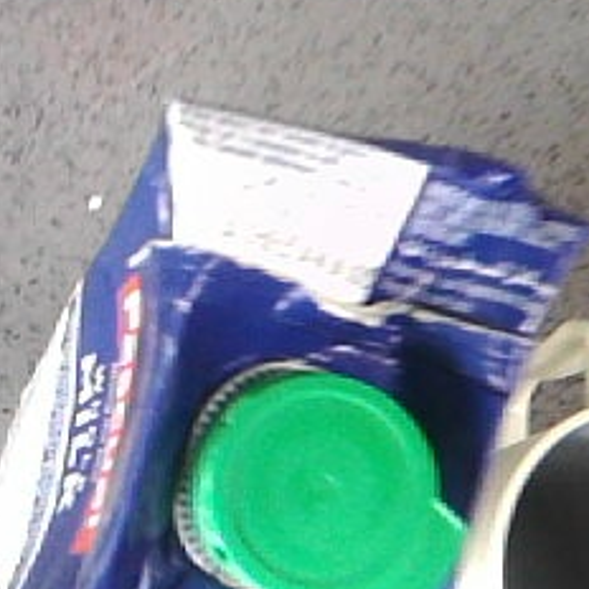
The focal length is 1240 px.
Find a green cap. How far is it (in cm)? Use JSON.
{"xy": [308, 509], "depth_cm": 16.9}
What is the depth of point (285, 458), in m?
0.170
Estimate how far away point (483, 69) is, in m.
0.437
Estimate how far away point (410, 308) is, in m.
0.185
